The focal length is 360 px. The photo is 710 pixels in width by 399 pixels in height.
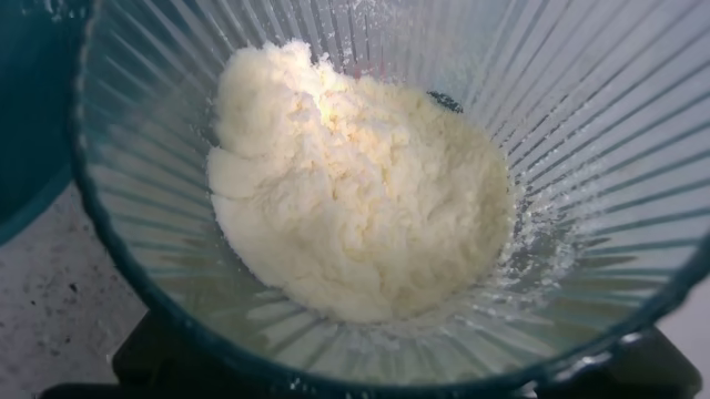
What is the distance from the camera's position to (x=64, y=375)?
19.0 cm

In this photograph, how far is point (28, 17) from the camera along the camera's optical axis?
0.160m

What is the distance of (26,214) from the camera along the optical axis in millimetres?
120

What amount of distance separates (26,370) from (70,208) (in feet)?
0.270

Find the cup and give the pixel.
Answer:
(577, 132)

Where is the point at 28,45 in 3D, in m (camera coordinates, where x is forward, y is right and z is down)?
(0.158, -0.144, -0.070)

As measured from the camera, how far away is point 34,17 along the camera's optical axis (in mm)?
161

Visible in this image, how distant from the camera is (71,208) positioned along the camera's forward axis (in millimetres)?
194

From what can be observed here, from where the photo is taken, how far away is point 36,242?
0.181m

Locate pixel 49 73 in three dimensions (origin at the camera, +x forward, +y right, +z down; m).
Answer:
(0.154, -0.131, -0.056)

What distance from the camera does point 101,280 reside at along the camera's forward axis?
0.205 metres

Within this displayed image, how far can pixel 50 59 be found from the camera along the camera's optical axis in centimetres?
15.6
